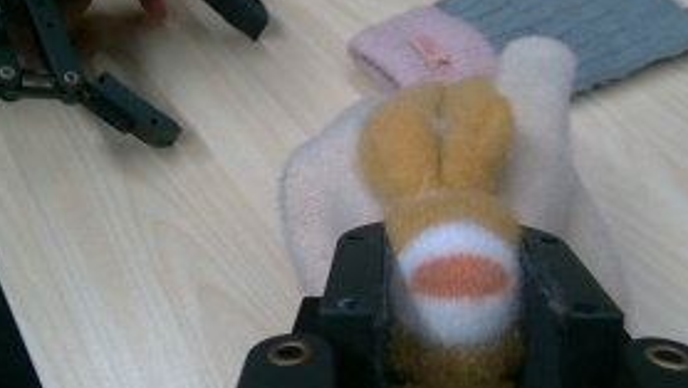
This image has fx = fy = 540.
Give me the depth of the point at (x=132, y=248).

approximately 24.2 centimetres

Tell me how far into the scene the point at (x=159, y=250) sits, measured from the camera.

approximately 23.9 centimetres

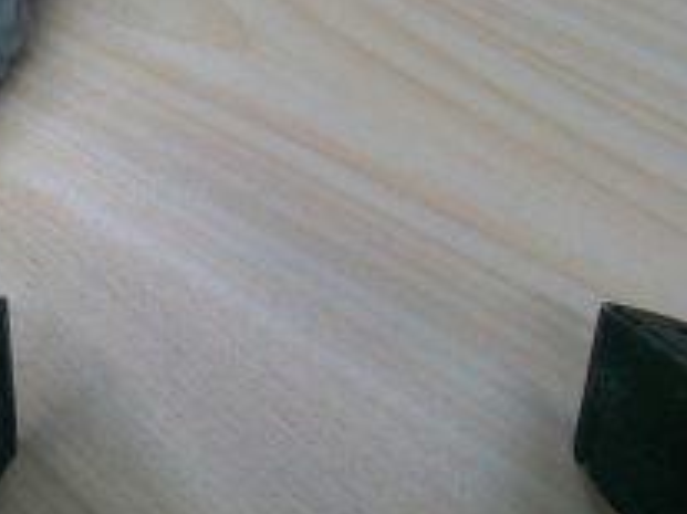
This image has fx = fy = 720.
Give me the depth of the point at (x=479, y=174).

approximately 13.0 centimetres

Tell me how far into the scene the point at (x=333, y=346) sits, measured from the camera.

approximately 11.0 centimetres

